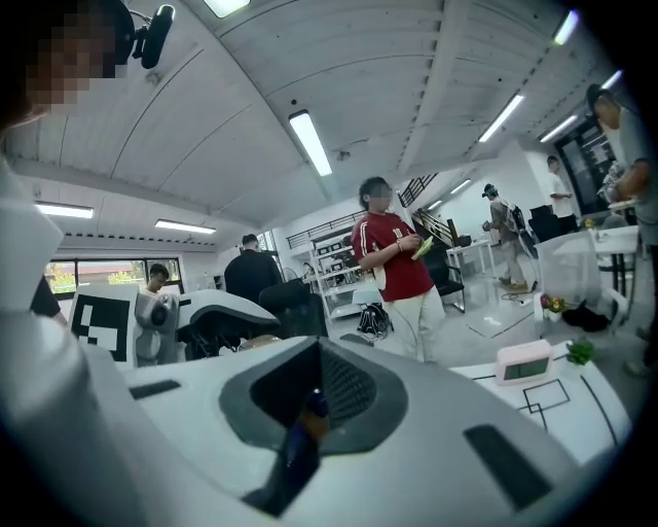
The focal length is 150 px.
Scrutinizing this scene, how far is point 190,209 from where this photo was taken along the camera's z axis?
2100mm

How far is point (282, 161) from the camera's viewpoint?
2.027m

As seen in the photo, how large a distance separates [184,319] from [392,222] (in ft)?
3.965

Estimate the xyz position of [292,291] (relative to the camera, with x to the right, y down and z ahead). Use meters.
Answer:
(-0.192, 0.197, 1.037)

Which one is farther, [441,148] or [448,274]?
[441,148]

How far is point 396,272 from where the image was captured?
39.00 inches

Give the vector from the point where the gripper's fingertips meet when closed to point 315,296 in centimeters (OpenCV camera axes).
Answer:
(-3.4, 19.3, 99.8)

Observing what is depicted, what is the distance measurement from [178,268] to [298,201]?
3.673 metres

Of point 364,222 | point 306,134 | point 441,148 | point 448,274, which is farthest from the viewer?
point 441,148

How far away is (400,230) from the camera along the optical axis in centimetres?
105.0

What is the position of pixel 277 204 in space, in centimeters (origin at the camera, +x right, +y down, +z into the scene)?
(-97.4, -130.8, 328.4)

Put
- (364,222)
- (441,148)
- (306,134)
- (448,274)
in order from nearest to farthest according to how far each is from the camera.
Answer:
(364,222) < (306,134) < (448,274) < (441,148)

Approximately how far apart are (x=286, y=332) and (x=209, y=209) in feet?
9.242

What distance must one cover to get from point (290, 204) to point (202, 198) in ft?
6.196

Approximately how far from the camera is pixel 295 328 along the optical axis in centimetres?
97.3

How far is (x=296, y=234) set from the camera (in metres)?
4.852

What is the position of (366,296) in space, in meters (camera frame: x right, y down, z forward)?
(0.697, 0.520, 2.287)

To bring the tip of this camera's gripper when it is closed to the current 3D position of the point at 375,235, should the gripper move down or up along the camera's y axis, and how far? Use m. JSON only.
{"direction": "up", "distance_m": 0.244}

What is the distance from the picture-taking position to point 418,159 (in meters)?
2.683

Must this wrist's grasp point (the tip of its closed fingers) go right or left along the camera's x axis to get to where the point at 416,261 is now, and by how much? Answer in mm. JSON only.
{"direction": "right", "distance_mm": 680}

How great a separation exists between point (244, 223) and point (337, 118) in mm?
2864

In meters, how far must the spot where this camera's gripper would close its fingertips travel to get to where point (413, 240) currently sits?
0.970

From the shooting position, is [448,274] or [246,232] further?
[246,232]

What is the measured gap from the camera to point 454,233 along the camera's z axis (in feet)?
12.840

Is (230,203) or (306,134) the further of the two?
(230,203)

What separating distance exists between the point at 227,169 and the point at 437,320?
2.929 metres

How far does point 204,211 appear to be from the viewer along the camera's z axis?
7.760 ft
